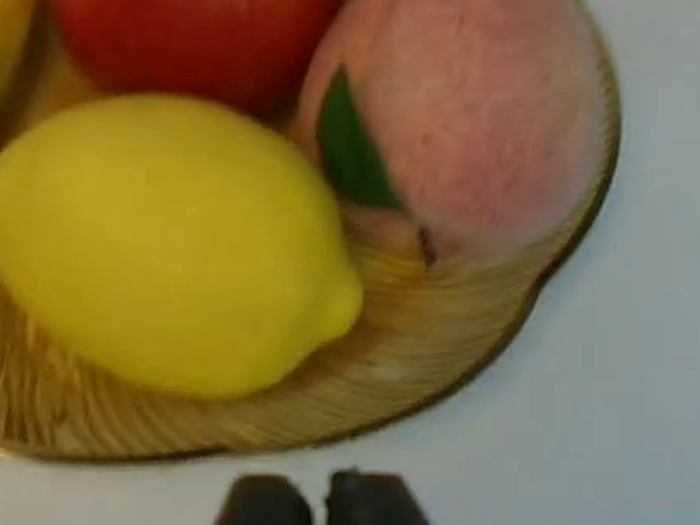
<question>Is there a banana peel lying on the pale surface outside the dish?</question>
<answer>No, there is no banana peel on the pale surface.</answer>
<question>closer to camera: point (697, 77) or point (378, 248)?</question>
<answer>Point (378, 248)</answer>
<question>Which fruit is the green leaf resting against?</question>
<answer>The green leaf is resting against the pinkish peach.</answer>
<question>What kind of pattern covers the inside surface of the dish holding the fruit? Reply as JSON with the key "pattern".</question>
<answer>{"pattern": "fine lines or ridges"}</answer>
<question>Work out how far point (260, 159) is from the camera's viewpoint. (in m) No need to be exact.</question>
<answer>About 0.31 meters</answer>
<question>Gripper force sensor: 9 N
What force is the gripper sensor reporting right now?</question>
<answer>The gripper force sensor is reporting 9 N.</answer>
